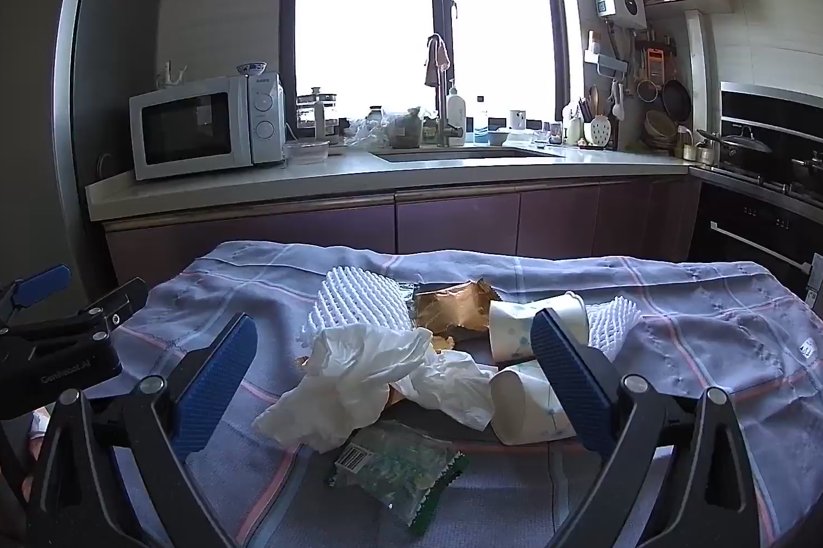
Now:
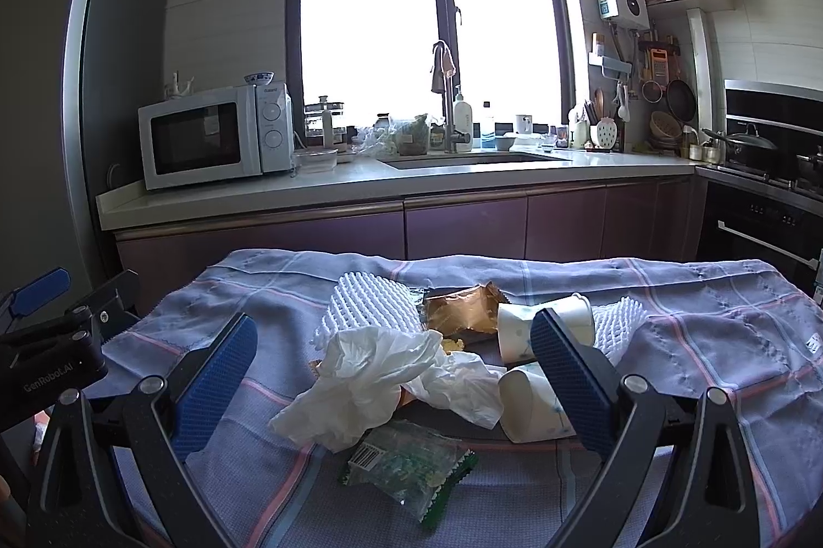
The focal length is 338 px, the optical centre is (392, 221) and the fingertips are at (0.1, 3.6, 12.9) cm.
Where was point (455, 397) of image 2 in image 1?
[445, 397]
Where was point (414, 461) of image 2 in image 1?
[402, 463]
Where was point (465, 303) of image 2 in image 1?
[456, 300]
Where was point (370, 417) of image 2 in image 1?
[358, 417]
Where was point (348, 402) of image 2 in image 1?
[335, 401]
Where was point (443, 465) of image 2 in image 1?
[432, 468]
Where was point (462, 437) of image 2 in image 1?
[452, 438]
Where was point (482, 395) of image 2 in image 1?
[473, 395]
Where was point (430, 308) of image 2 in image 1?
[420, 304]
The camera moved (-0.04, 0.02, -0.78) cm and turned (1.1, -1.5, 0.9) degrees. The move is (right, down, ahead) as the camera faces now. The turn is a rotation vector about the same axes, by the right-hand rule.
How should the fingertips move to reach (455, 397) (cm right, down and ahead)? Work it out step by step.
Match in image 1: (445, 397)
Lens distortion: too large to triangulate
Depth by eye ≈ 19.9 cm
Right of the camera ≈ 4.2 cm
Down from the camera ≈ 11.7 cm
From the fingertips = (right, down, depth) - fingertips = (4.2, 11.7, 19.9) - (0.1, 3.6, 12.9) = (4.1, 8.1, 7.0) cm
Would the fingertips close on that exact spot? no
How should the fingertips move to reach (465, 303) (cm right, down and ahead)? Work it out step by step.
Match in image 1: (456, 300)
Lens distortion: small
With the camera's turn undone = (456, 300) rotated by (-1.1, 1.5, -0.9) degrees = (467, 306)
Shift in y = 306 - 303 = 3 px, too small to triangulate
Depth by eye ≈ 32.4 cm
Right of the camera ≈ 7.4 cm
Down from the camera ≈ 8.3 cm
From the fingertips = (right, down, depth) - fingertips = (7.4, 8.3, 32.4) - (0.1, 3.6, 12.9) = (7.3, 4.7, 19.5) cm
Would the fingertips close on that exact spot? no
